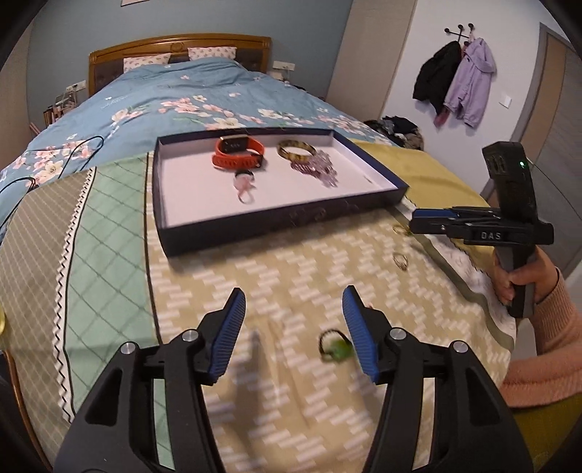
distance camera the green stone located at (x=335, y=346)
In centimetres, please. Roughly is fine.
14 cm from the camera.
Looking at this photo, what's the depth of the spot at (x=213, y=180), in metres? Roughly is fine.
Approximately 0.24 m.
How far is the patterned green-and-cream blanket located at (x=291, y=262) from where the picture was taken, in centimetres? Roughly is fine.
Depth: 18 cm.
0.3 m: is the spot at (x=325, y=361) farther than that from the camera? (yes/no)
No.
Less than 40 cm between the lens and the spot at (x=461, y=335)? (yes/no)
Yes.
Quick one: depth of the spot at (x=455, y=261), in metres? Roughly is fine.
0.23 m or so.
